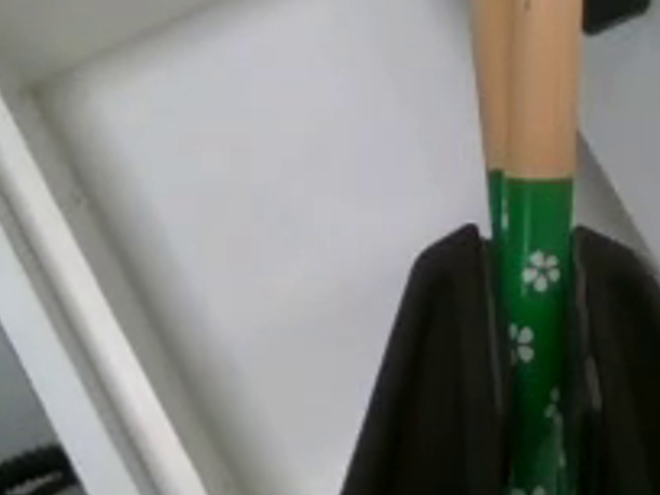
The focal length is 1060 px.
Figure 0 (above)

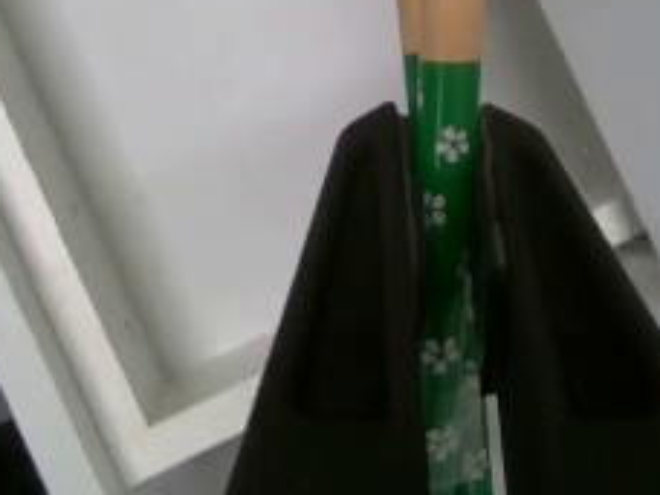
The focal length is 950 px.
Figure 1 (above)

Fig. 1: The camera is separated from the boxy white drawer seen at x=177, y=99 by 0.52 metres.
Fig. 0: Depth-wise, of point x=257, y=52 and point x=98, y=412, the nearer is point x=98, y=412.
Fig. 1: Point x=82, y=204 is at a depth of 0.49 metres.
